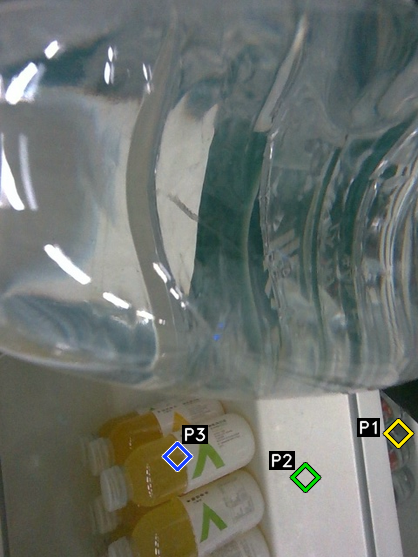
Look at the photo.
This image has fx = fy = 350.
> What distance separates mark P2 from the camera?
0.372 metres
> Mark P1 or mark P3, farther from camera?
Mark P1
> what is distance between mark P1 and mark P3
0.394 metres
